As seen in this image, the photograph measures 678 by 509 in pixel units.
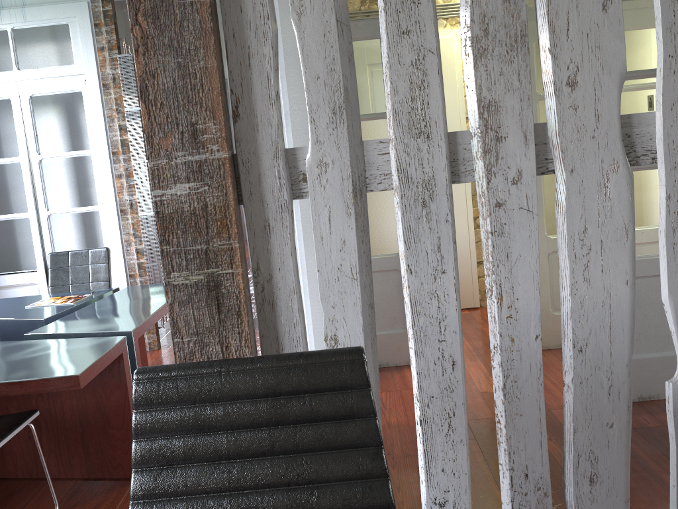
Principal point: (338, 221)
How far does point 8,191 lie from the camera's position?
4879 millimetres

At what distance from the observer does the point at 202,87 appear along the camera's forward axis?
1.27 meters

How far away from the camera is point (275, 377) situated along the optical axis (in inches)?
40.5

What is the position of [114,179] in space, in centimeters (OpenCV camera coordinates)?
(-173, -32, 451)

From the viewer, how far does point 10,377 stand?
2233 mm

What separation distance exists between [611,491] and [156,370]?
1112mm

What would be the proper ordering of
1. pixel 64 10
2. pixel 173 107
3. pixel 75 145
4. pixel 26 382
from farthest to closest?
pixel 75 145 → pixel 64 10 → pixel 26 382 → pixel 173 107

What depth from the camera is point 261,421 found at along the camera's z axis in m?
1.03

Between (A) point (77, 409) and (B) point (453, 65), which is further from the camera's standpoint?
(B) point (453, 65)

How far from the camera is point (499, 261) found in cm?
135

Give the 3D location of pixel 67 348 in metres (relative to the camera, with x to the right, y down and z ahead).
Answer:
(-1.19, 0.55, 2.56)

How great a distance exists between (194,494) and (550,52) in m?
1.15

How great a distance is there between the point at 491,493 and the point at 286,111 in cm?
171

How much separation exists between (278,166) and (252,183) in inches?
2.8

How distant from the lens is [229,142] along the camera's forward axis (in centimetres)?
130

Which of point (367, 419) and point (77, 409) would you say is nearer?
point (367, 419)

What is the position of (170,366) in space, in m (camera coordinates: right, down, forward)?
(-0.30, 0.26, 1.05)

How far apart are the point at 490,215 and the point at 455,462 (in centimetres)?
60

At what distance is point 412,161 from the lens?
1326 millimetres

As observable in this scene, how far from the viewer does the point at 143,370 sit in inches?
41.1

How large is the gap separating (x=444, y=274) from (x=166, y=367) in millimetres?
646

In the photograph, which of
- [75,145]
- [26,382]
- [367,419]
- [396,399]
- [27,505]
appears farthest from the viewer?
[75,145]

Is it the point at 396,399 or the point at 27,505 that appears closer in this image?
the point at 27,505
